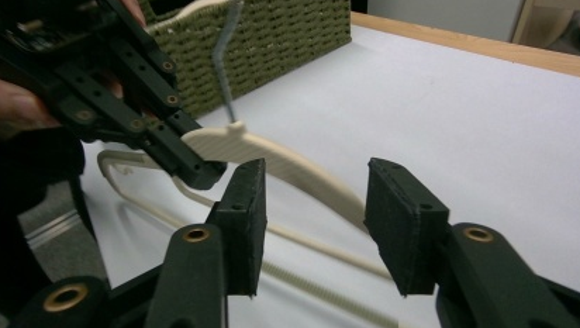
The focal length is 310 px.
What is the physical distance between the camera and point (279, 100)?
40.2cm

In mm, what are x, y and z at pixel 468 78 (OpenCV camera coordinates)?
(218, -105, 371)

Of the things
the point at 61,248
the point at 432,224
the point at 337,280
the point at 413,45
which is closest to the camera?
the point at 432,224

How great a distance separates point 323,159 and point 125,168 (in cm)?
22.2

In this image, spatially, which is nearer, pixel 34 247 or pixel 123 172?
pixel 123 172

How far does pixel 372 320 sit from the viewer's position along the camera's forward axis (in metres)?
0.192

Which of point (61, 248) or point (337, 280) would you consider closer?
point (337, 280)

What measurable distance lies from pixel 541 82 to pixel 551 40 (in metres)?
1.599

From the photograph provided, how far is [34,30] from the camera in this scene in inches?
5.78

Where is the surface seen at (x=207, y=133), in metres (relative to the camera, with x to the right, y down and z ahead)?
(-0.041, -0.015, 0.152)

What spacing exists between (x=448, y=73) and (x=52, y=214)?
1.432 m

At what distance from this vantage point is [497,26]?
4.122 ft

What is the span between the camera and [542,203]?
23.2 cm

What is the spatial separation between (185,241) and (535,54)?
53.4 centimetres

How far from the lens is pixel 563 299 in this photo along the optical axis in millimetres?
60

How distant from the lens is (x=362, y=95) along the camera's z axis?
0.380 metres

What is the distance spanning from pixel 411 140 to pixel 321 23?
9.59 inches

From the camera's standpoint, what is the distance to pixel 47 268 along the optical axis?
1020mm

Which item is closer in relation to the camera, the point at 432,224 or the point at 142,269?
the point at 432,224

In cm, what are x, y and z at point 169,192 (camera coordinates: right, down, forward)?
(-12.2, 2.8, 30.9)

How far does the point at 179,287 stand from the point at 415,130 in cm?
30.9

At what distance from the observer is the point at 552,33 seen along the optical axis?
144.2cm

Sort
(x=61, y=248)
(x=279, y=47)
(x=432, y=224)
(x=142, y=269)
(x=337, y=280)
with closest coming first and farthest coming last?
(x=432, y=224) → (x=337, y=280) → (x=142, y=269) → (x=279, y=47) → (x=61, y=248)
